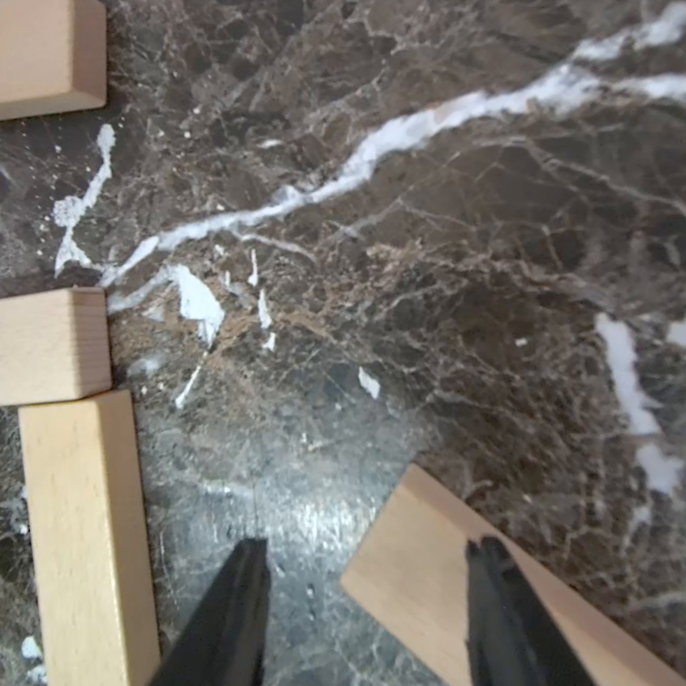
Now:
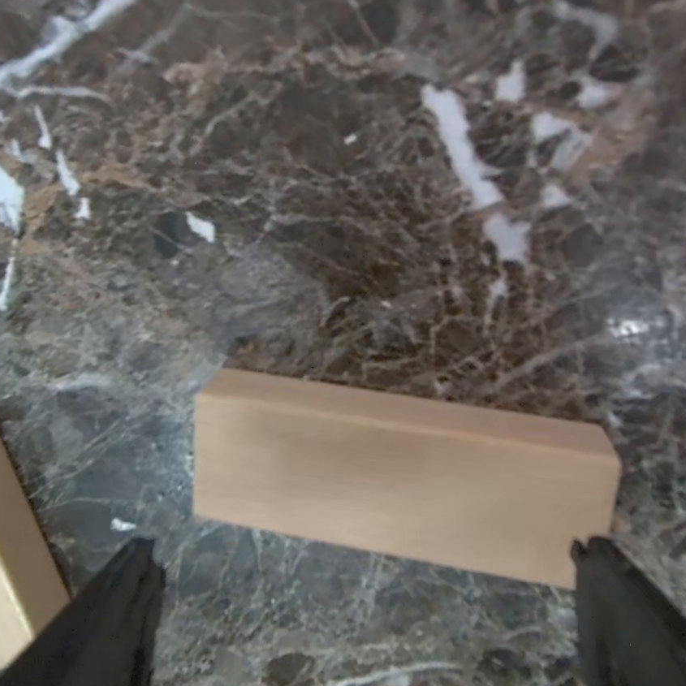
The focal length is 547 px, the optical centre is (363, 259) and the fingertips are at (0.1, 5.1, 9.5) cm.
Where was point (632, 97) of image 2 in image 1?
out of view
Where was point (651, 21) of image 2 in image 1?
out of view
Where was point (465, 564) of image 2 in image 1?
out of view
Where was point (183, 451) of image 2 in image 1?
[305, 582]
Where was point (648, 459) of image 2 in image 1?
out of view
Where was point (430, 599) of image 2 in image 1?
out of view
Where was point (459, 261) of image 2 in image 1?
[607, 477]
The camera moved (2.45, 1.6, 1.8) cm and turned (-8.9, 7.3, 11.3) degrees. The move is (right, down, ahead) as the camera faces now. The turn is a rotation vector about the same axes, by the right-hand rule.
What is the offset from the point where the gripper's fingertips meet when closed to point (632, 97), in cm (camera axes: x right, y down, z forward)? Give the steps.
Same point in image 1: out of view, so can't triangulate
Depth ≈ 10.8 cm
Right of the camera ≈ 5.3 cm
Down from the camera ≈ -3.0 cm
From the fingertips = (right, down, depth) − fingertips = (5.3, -3.0, 10.8) − (0.1, 5.1, 9.5) = (5.2, -8.1, 1.3) cm
Would closing now pinch that exact spot? no
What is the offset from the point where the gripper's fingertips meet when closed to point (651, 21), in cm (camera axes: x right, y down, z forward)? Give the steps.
Same point in image 1: out of view, so can't triangulate
Depth ≈ 10.4 cm
Right of the camera ≈ 5.5 cm
Down from the camera ≈ -4.2 cm
From the fingertips = (right, down, depth) − fingertips = (5.5, -4.2, 10.4) − (0.1, 5.1, 9.5) = (5.4, -9.3, 0.9) cm
Would closing now pinch that exact spot? no
